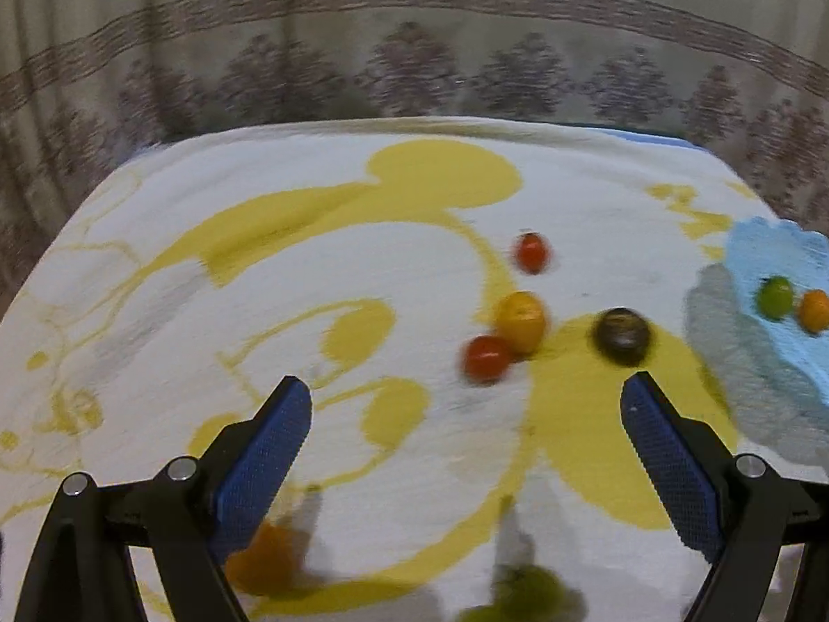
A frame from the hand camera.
[request] Planning a pinch grasp on the orange-yellow fruit at (521, 321): how wide is it?
[reply] roughly 3.5 cm
[request] Planning a pinch grasp on the red tomato: how wide is it?
[reply] roughly 3.1 cm
[request] How far off is the dark fruit at (622, 336) from whoever took this picture?
[reply] roughly 25.6 cm
[request] Pick the farther one: the red tomato or the table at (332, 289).
[reply] the table
